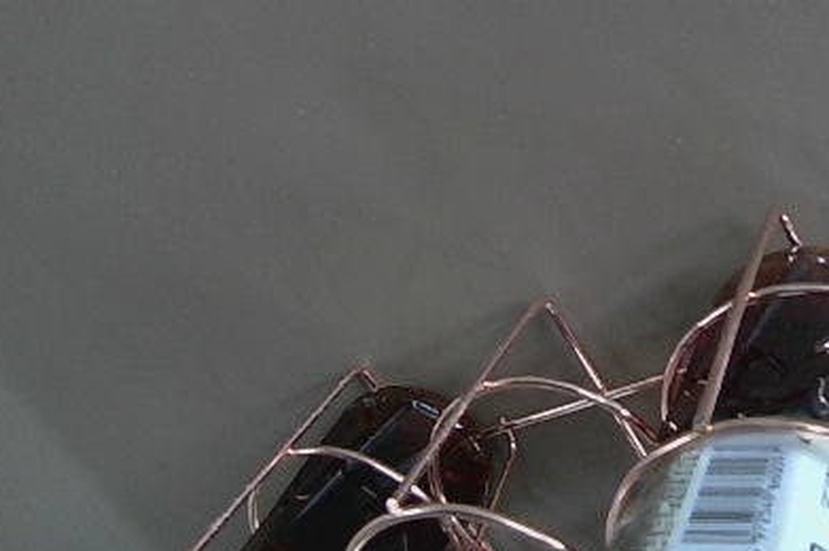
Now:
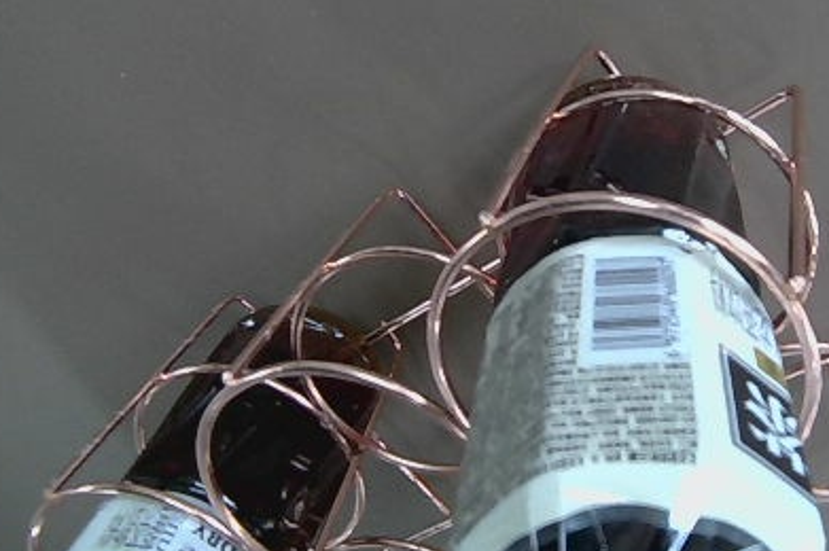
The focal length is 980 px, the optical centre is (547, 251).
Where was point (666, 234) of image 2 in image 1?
moved
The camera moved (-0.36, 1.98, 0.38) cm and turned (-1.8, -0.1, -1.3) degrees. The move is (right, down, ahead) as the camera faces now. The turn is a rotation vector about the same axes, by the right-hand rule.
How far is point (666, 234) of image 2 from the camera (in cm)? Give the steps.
Match in image 1: it moved, so can't triangulate
Depth ≈ 19.8 cm
